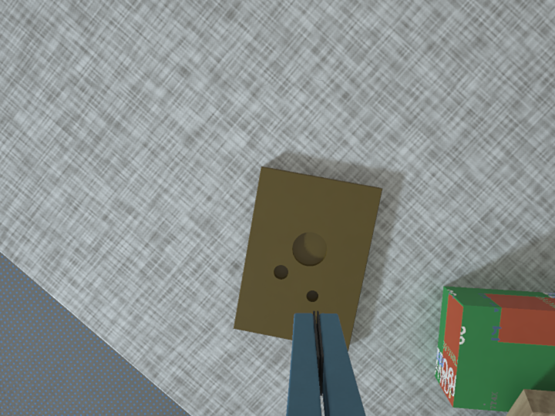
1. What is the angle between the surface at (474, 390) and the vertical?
90°.
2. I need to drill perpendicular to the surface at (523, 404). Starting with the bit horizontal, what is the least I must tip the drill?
0°.
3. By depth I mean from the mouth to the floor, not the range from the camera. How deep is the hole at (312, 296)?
0.007 meters.
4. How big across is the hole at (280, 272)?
0.010 meters.
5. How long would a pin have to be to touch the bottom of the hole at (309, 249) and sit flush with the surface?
0.004 meters.
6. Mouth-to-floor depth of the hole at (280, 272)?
0.005 meters.
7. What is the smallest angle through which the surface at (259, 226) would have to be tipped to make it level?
0°.
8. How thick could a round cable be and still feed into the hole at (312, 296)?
0.008 meters.
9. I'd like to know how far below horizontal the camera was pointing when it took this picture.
82°.
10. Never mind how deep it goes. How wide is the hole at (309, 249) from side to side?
0.024 meters.
